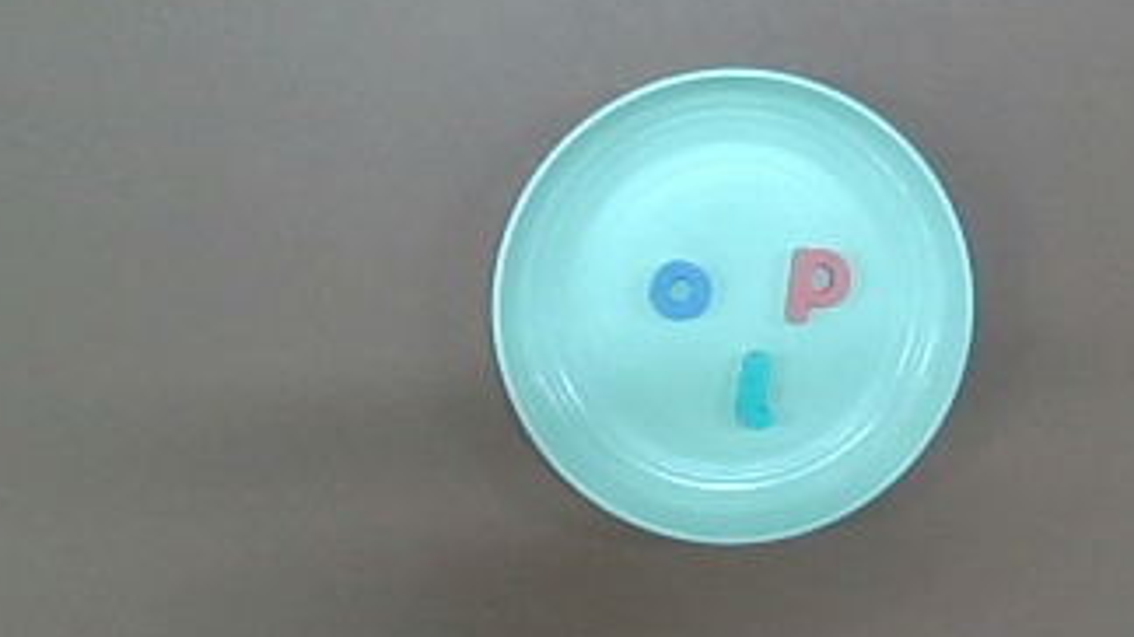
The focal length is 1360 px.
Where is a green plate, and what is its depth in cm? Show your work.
Position in the image: (733, 267)
Edge pixels: (495, 306), (971, 306)
Apparent span = 971 - 495 = 476 px
Physical span ≈ 19.6 cm
Depth = focal length × physical span / apparent span = 1360 × 19.6 / 476 = 56.0 cm
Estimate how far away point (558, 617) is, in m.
0.592
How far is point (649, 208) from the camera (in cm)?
57.2
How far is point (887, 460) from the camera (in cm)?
57.1
